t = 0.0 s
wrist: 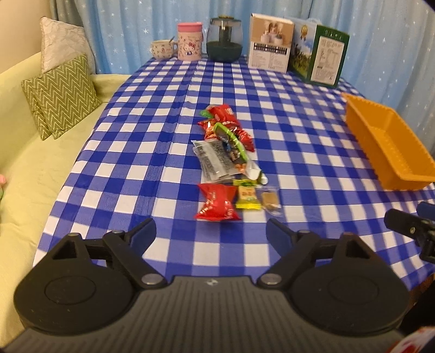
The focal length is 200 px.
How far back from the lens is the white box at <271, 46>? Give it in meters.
0.53 metres
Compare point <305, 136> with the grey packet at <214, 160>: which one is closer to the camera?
the grey packet at <214, 160>
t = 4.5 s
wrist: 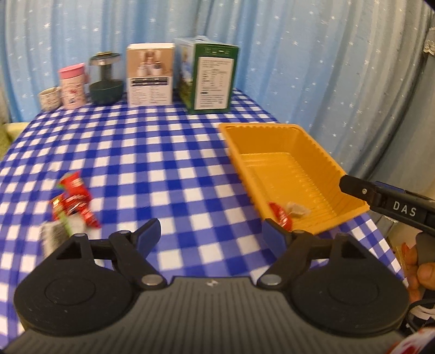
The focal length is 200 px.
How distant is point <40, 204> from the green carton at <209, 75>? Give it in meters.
0.48 metres
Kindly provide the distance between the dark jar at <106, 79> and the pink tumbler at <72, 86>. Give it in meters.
0.12 metres
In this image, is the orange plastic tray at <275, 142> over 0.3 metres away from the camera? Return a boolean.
true
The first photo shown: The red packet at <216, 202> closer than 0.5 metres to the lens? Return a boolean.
true
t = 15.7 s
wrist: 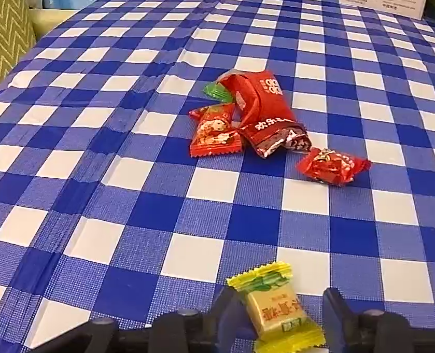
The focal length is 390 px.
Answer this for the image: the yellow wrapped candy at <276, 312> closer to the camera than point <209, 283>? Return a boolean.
true
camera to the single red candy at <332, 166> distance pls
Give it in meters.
0.22 metres
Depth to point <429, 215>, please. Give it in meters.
0.21 metres
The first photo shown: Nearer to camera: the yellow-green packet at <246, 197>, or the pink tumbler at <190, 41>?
the yellow-green packet
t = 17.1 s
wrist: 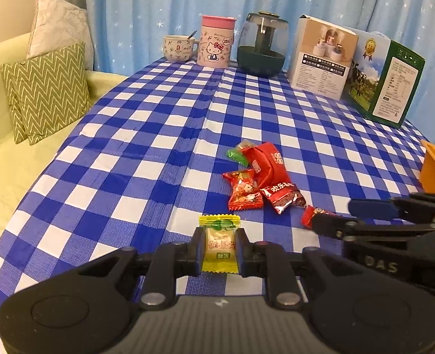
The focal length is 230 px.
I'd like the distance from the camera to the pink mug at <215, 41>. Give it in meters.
0.50 metres
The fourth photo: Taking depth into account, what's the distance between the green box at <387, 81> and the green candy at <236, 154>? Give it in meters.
0.41 metres
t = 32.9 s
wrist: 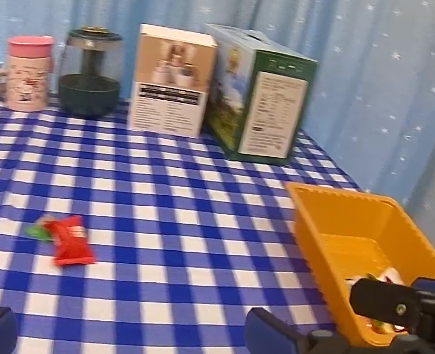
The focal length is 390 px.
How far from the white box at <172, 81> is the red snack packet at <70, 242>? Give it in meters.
0.39 metres
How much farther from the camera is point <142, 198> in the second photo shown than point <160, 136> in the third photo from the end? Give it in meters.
0.04 metres
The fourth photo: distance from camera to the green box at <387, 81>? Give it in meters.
0.37 metres
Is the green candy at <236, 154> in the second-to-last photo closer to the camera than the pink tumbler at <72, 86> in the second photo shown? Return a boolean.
true
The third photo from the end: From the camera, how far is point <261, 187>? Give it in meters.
0.23 metres
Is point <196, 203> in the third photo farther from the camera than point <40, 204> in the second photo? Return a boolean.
false
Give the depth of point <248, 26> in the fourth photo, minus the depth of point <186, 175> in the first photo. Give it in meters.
0.20 metres
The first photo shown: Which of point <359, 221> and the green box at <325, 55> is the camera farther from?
the green box at <325, 55>
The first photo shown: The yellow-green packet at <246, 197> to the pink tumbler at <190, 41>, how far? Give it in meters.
0.58 metres
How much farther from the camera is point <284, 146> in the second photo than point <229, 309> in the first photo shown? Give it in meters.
0.41 metres
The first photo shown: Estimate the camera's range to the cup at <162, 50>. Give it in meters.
0.60 metres
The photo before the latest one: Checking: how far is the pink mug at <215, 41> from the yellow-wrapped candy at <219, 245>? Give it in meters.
0.52 metres
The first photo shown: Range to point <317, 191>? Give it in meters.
0.27 metres
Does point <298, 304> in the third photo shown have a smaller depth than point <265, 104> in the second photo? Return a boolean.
true
